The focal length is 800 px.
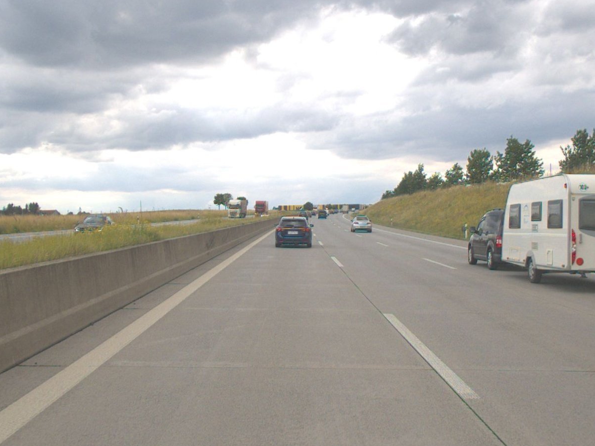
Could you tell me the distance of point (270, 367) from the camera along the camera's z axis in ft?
26.8

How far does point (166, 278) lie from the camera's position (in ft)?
59.4

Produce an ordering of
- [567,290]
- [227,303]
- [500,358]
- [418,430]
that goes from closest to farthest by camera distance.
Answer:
[418,430] < [500,358] < [227,303] < [567,290]

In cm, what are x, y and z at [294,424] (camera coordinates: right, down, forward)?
(-3, 143, 598)

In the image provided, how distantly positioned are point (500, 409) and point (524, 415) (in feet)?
0.76

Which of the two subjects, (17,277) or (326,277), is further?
(326,277)

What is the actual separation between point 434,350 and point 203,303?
5.79 meters

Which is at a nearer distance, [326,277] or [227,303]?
[227,303]

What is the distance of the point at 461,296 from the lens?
52.0 ft

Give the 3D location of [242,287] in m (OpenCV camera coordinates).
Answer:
(-1.20, 1.33, 17.39)

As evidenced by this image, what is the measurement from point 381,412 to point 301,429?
81 cm

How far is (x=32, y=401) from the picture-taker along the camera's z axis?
262 inches

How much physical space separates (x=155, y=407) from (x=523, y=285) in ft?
44.3

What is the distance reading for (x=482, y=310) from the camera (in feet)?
44.7

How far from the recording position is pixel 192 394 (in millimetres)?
6971

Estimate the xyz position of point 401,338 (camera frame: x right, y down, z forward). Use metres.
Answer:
(1.34, 1.42, 10.36)

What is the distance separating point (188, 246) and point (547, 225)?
987 cm

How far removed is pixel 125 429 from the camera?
5.80 m

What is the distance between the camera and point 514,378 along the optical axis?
7.76m

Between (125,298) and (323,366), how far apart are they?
6.23 m

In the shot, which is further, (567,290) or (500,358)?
(567,290)

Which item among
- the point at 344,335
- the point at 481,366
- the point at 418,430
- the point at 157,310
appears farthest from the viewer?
the point at 157,310

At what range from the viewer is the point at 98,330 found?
35.1 ft
